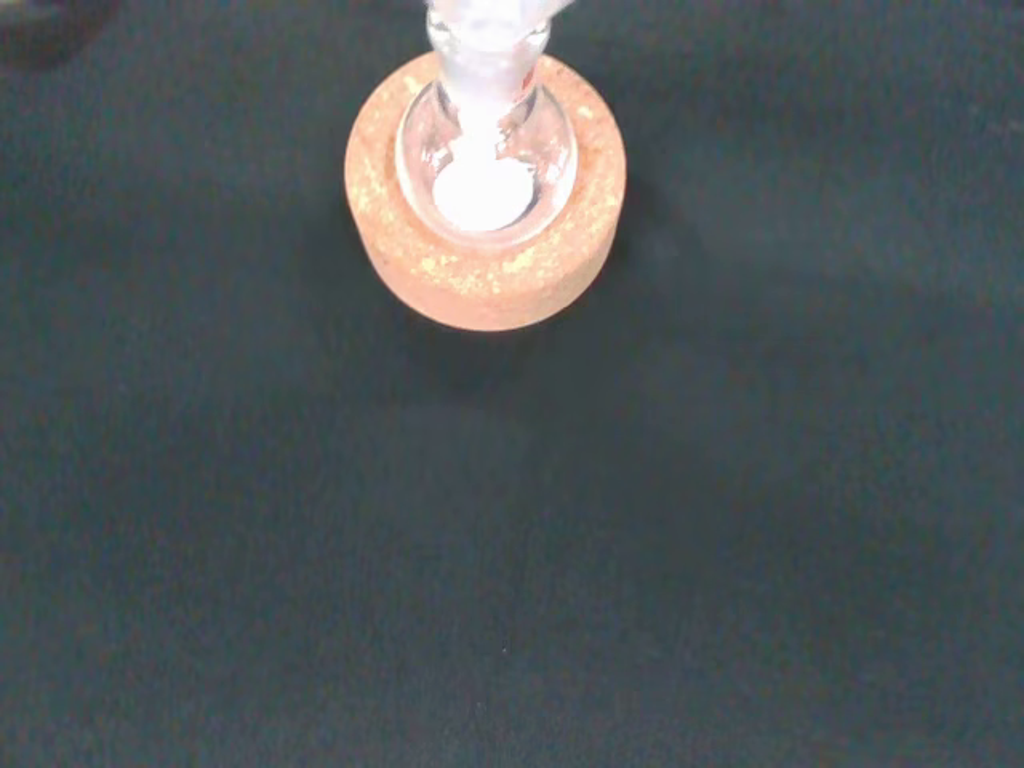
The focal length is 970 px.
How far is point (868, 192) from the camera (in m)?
0.305
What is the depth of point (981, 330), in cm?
29.4
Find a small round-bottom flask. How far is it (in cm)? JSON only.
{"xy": [485, 151], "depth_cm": 25.6}
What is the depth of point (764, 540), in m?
0.276
